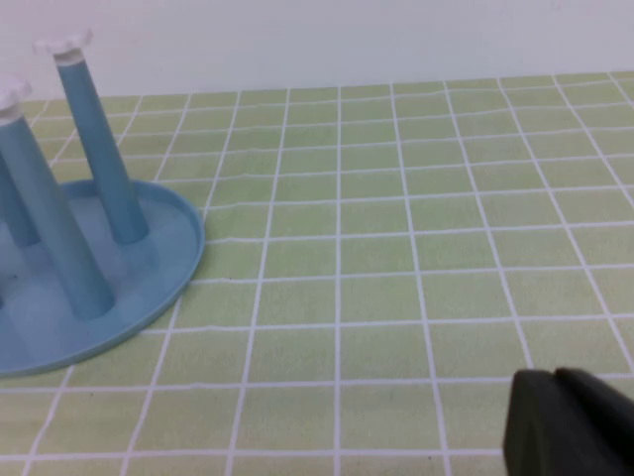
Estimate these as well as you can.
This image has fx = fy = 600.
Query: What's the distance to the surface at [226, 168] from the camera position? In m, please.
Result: 0.475 m
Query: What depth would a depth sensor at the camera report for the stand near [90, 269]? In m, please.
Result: 0.335 m
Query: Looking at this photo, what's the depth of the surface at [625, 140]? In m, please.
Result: 0.456 m
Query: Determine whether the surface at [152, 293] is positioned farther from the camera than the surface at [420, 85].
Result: No
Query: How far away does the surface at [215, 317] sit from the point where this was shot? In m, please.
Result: 0.347 m
